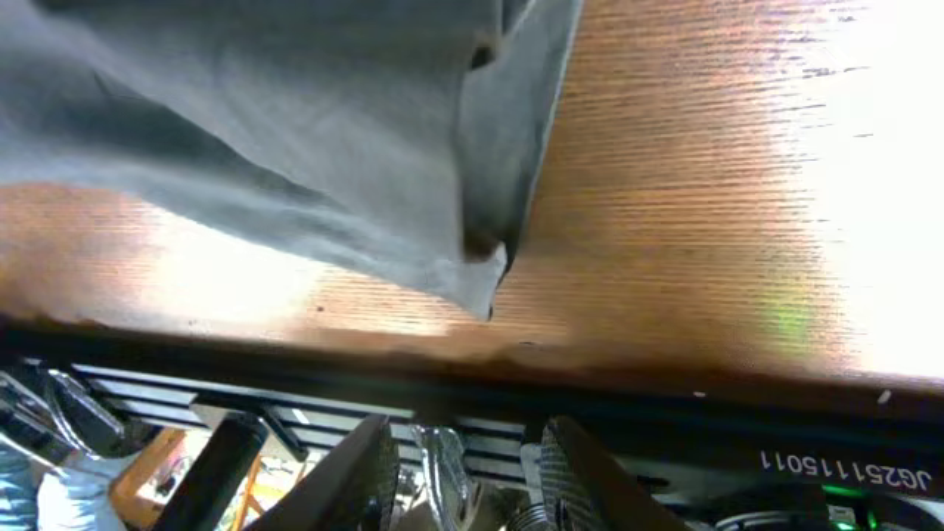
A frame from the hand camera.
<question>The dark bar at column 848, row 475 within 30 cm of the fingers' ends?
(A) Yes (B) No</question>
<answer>(A)</answer>
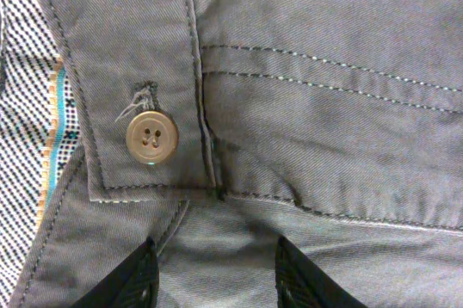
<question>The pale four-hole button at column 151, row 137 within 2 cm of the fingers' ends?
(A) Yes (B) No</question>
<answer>(B)</answer>
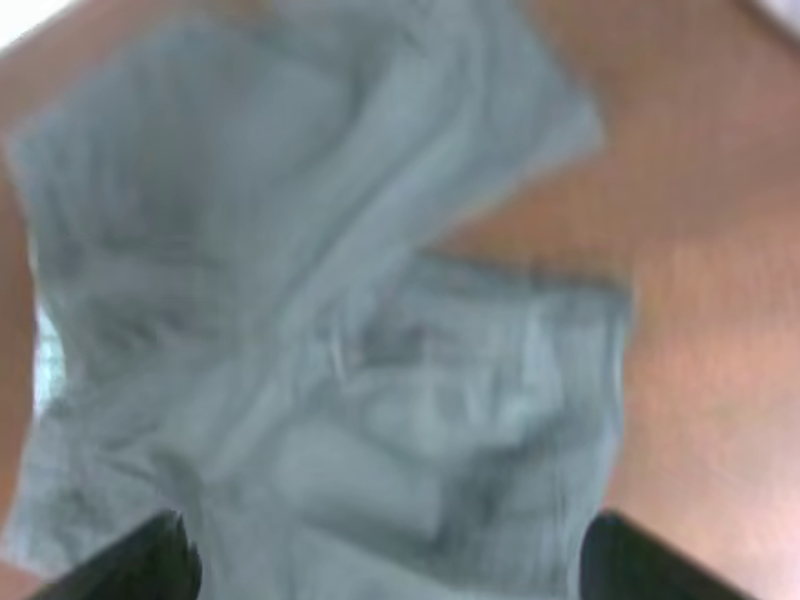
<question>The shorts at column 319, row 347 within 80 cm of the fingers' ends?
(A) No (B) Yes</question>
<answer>(B)</answer>
